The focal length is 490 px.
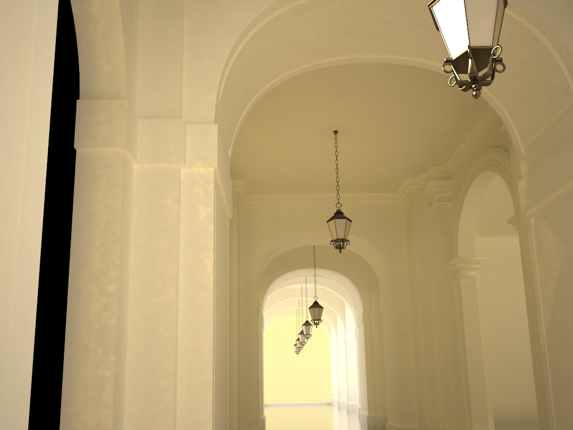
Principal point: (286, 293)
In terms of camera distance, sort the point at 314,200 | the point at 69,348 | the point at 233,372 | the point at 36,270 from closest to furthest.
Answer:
the point at 36,270 → the point at 69,348 → the point at 233,372 → the point at 314,200

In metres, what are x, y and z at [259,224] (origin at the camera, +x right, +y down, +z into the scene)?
(-0.74, -1.87, 13.28)

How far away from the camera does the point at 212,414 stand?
4123mm

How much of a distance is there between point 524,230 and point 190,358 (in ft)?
17.0

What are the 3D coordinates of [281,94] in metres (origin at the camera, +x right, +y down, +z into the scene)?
(-0.08, -3.49, 8.61)

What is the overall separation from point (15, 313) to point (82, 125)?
3.53 meters

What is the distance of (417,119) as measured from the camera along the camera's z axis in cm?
955

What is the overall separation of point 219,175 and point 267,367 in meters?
35.0

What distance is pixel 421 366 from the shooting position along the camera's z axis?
1201 cm

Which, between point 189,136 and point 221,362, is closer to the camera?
point 189,136

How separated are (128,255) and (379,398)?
551 inches

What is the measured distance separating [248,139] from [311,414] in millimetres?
16805

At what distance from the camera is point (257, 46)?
522cm

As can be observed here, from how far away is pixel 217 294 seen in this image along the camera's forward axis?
465 centimetres

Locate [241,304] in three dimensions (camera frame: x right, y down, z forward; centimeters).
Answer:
(-118, 29, 1285)

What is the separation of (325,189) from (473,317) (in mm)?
4983

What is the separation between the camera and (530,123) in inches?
224

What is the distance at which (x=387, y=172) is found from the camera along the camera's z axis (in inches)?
470

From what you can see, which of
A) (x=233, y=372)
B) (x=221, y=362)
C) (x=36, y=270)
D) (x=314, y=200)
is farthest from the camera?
(x=314, y=200)

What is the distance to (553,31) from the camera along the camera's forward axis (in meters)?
4.84

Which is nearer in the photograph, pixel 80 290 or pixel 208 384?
pixel 80 290

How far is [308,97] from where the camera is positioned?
8737mm

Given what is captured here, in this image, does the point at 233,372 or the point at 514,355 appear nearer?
the point at 233,372
